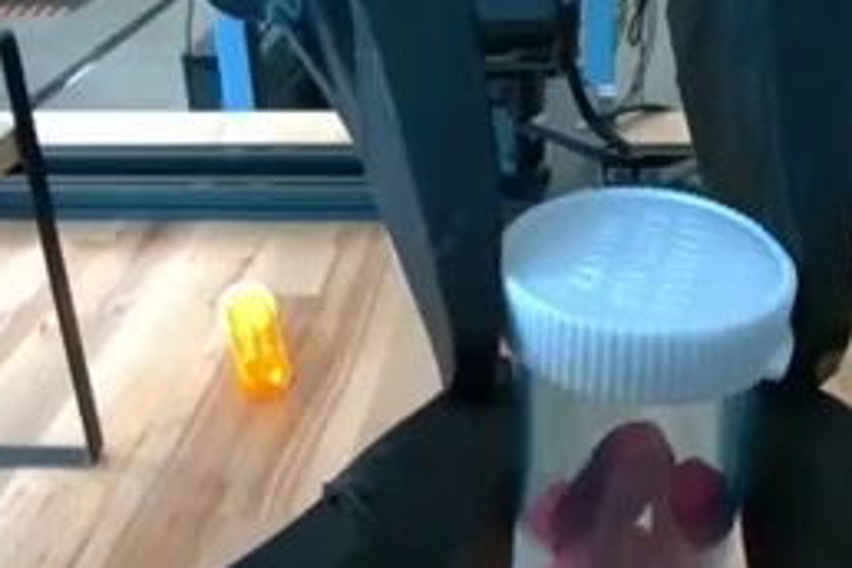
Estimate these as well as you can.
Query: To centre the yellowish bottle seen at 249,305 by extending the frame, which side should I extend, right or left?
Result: left
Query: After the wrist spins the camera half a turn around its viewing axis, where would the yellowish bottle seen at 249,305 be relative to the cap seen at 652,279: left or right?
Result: right
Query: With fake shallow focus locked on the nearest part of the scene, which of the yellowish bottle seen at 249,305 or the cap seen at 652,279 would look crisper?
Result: the cap
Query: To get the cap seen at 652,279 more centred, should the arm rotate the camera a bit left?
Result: no
